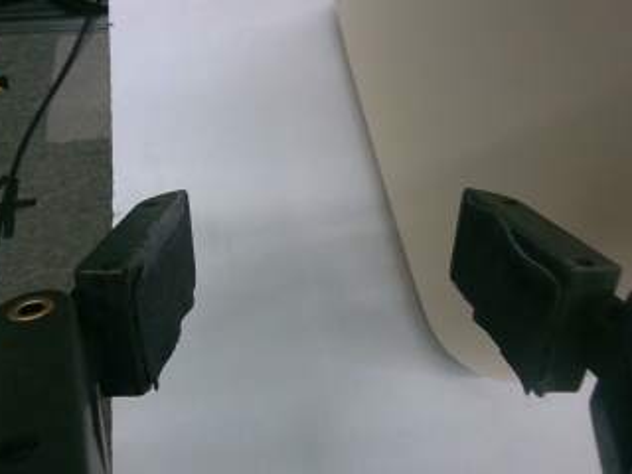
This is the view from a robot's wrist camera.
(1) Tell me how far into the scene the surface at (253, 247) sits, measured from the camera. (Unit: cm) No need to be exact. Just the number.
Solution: 19
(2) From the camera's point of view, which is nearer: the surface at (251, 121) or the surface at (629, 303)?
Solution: surface at (629, 303)
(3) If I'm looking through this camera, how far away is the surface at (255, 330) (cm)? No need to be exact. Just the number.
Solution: 17
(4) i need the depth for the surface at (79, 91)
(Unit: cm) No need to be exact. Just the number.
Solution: 101
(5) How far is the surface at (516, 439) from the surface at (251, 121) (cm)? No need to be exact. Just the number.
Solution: 18
